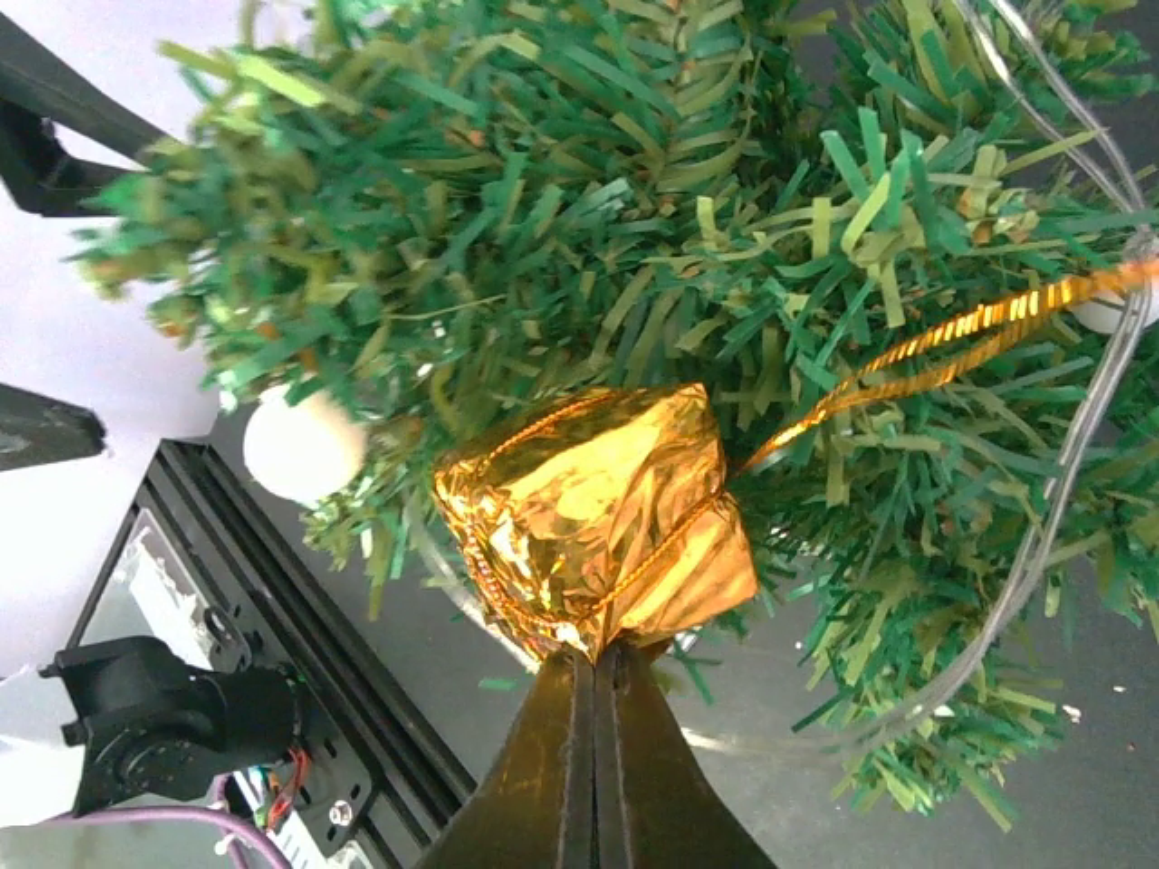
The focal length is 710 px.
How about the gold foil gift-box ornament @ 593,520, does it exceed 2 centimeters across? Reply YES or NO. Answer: YES
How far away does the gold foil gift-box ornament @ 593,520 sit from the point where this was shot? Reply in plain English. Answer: About 8.9 centimeters from the camera.
